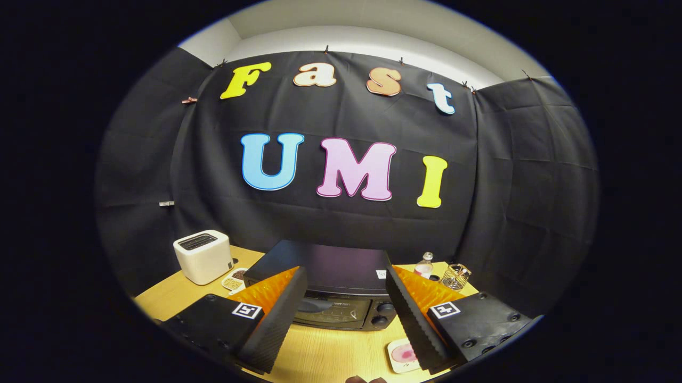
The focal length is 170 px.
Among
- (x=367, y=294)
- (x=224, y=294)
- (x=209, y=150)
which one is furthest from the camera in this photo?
(x=209, y=150)

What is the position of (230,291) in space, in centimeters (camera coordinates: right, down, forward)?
(-35.6, 32.8, 37.2)

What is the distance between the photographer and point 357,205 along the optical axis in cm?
82.3

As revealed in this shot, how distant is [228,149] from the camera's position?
0.718 meters

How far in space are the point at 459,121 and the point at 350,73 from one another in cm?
77.1

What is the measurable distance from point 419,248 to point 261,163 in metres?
0.973

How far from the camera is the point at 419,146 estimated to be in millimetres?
842

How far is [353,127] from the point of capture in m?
0.798

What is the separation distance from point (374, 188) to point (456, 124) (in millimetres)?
751

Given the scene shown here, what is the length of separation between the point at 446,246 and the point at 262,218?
1052 mm

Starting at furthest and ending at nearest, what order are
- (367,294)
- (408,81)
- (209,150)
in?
(408,81) > (209,150) > (367,294)

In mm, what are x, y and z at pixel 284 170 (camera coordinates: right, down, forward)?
(-285, -150, 769)

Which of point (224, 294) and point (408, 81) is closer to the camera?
point (224, 294)

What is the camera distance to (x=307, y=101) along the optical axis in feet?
2.480

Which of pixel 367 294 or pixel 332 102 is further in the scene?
pixel 332 102

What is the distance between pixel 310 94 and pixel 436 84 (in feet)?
2.802

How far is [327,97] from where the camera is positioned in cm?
76.6

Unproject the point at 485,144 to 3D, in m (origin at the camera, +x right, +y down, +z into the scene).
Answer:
(0.930, -0.415, 0.834)

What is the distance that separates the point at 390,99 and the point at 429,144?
368 mm

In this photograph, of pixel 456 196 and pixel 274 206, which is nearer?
pixel 274 206

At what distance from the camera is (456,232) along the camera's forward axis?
916 millimetres

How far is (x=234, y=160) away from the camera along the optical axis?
2.388 ft

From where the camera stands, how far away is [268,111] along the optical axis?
73.1 centimetres
